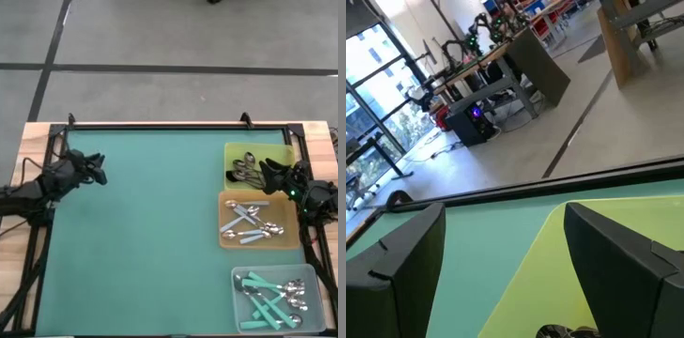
- TCP advance needed to reach the yellow tray at (561, 267): 12.7 cm
- sideways alignment to the yellow tray at (561, 267): Right by 5.9 cm
